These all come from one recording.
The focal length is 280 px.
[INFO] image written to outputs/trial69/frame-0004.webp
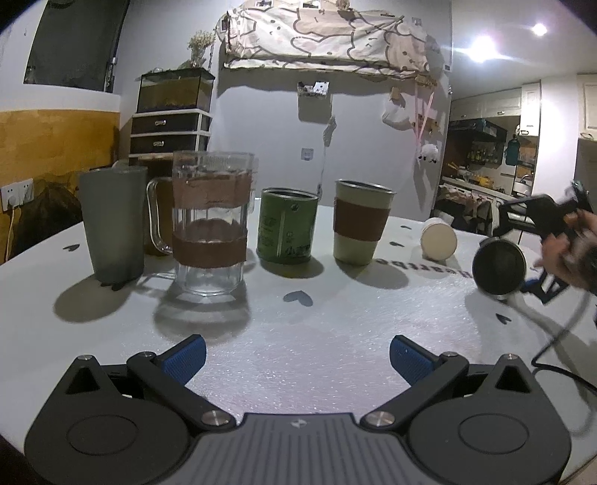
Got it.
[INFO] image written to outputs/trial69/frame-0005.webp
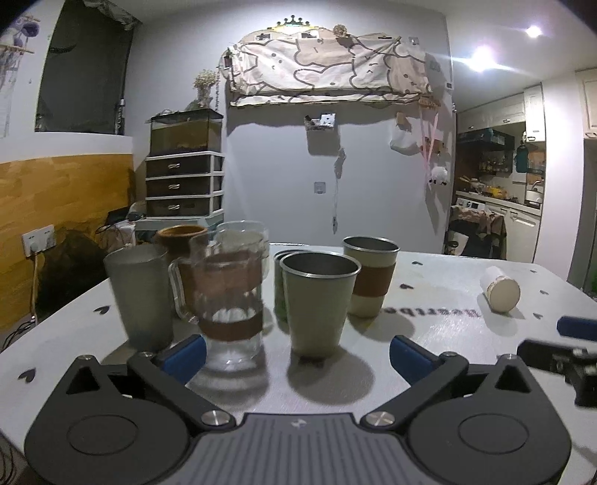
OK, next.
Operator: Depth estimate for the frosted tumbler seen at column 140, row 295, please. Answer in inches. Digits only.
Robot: 10.5
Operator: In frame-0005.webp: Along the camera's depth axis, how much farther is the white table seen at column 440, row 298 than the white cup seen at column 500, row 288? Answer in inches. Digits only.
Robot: 2.7
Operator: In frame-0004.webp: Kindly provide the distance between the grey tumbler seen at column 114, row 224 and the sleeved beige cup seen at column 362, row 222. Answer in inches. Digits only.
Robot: 11.1
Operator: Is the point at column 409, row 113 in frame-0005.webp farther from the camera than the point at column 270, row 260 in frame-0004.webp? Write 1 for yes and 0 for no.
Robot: 1
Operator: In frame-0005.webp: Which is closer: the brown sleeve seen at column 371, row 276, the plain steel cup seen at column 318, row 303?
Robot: plain steel cup
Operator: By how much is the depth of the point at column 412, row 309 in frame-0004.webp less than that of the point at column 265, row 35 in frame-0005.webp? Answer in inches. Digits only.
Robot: 29.1
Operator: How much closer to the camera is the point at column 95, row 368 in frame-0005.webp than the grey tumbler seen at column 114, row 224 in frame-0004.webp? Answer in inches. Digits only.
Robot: 5.9
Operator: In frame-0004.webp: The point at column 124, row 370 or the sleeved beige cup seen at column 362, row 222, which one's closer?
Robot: point at column 124, row 370
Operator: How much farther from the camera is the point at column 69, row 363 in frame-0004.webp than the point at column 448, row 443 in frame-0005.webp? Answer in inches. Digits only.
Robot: 3.7
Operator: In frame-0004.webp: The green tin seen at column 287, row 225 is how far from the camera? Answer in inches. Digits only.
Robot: 12.9
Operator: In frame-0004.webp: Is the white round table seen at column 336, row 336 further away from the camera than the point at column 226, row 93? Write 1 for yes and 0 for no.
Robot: 0
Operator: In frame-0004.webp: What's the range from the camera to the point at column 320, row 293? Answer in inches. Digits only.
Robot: 11.3
